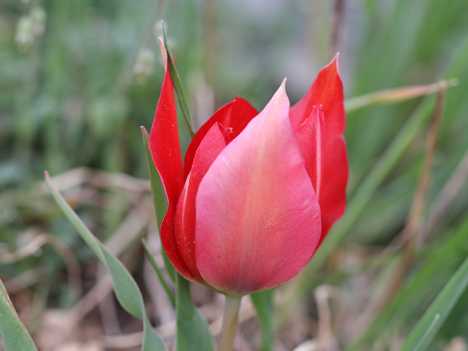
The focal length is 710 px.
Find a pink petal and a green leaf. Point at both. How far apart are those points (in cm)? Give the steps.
Pink petal: pixel (169, 164), depth ≈ 16.1 cm
Green leaf: pixel (157, 198), depth ≈ 16.9 cm
Offset in the image plane ≈ 0.9 cm
Depth offset = 16.9 - 16.1 = 0.8 cm
Straight-line distance = √(offset in the image plane² + depth offset²) = √(0.9² + 0.8²) = 1.2 cm
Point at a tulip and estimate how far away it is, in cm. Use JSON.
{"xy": [253, 186], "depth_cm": 14.7}
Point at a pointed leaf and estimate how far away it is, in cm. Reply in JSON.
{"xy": [178, 85], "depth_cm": 16.7}
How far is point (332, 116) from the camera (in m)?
0.17
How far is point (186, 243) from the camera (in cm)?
16.0
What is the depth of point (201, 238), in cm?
15.3
